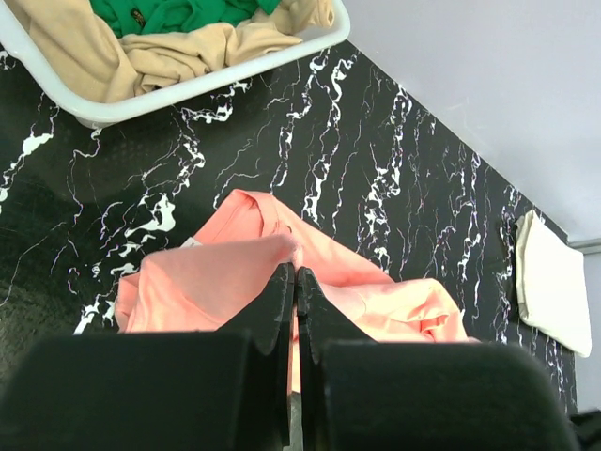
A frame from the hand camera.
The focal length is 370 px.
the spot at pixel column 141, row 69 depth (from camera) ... 12.8 inches
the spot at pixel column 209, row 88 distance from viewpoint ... 12.4 inches
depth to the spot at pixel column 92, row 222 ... 13.1 inches
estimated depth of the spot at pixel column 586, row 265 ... 34.9 inches
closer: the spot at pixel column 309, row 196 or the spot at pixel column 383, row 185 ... The spot at pixel column 309, row 196
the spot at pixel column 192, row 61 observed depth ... 13.5 inches
